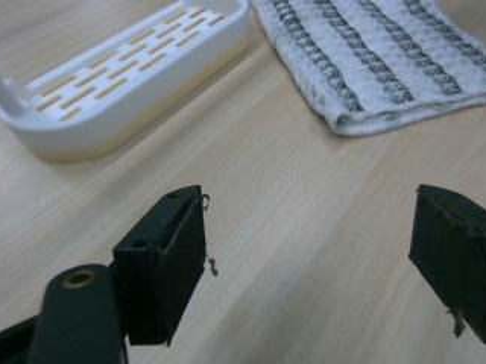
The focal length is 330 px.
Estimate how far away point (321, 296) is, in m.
0.134
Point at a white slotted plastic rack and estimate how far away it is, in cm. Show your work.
Pixel: (75, 105)
Edge pixels: (17, 135), (249, 26)
Size in the image = sqrt((249 - 17)**2 + (135 - 26)**2) = 256 px
Real size ~ 14.9 cm
Distance from the camera = focal length * real size / size in the image = 330 * 14.9 / 256 = 19.2 cm
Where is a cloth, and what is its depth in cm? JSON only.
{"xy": [388, 67], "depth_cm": 22.1}
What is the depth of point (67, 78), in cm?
19.2
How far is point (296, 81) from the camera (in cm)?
21.2
